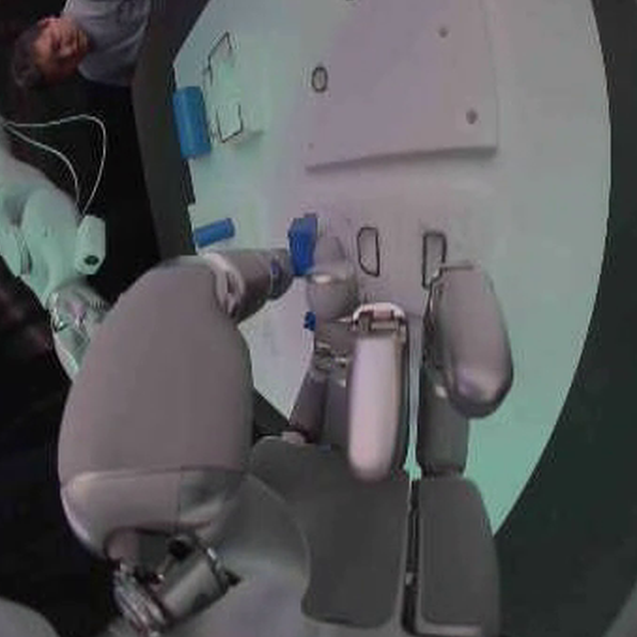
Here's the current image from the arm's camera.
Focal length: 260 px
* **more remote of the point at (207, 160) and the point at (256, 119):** The point at (207, 160)
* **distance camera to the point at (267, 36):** 12.7 centimetres
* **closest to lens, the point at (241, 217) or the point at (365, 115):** The point at (365, 115)
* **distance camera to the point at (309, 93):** 12.6 centimetres
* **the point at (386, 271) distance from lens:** 13.8 centimetres
